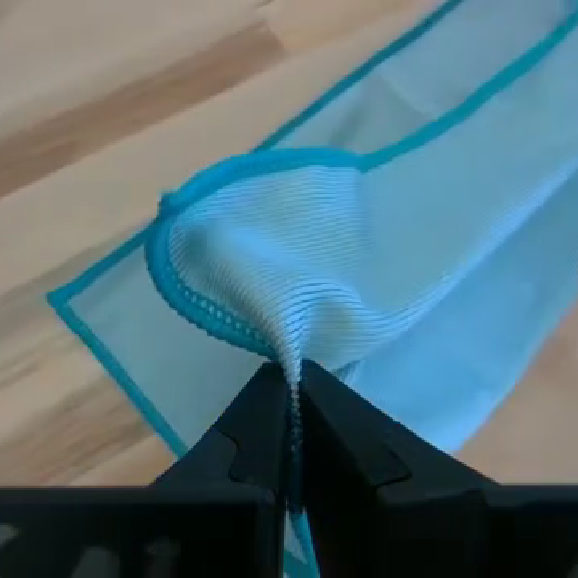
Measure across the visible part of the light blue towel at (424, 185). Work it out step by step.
Physical size ≈ 16.1 cm
Opposite edges: (339, 83), (547, 332)
Apparent size = √((547 - 339)² + (332 - 83)²) = 324 px
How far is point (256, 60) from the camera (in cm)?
27.6
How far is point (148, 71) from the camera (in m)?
0.271
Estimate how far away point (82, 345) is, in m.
0.230
